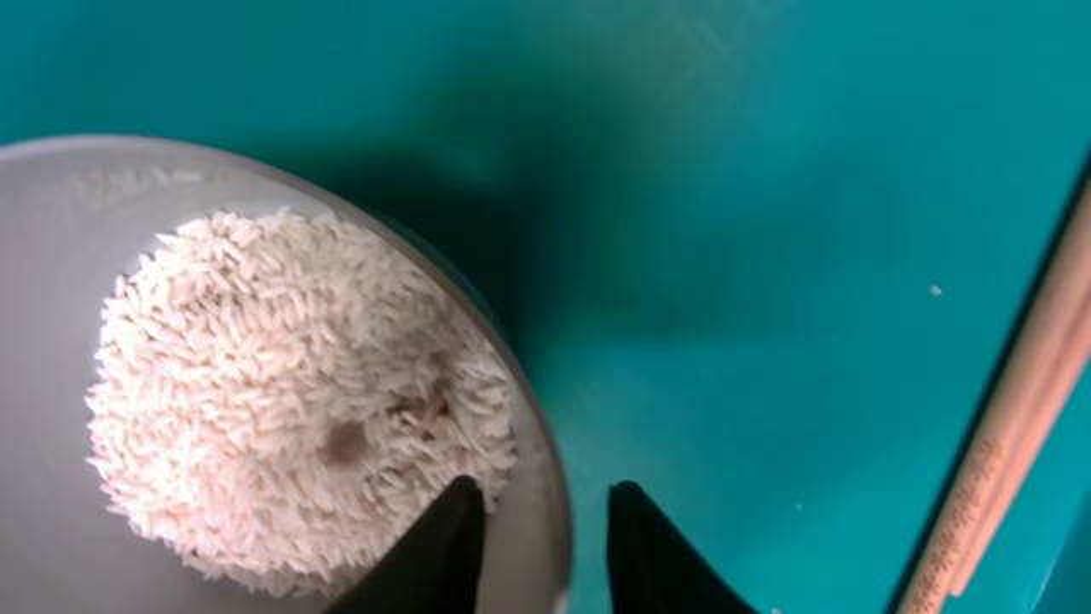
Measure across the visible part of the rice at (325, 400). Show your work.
Physical span ≈ 9.0 cm
Edges: (91, 408), (510, 395)
Apparent span = sqrt((510 - 91)^2 + (408 - 395)^2) = 419 px
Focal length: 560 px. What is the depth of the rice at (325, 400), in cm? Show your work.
Distance = focal length * physical span / apparent span = 560 * 9.0 / 419 = 12.0 cm
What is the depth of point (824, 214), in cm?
11.6
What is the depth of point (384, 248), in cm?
11.3
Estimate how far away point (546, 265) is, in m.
0.121
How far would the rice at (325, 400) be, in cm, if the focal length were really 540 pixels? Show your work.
Distance = focal length * physical span / apparent span = 540 * 9.0 / 419 = 11.6 cm
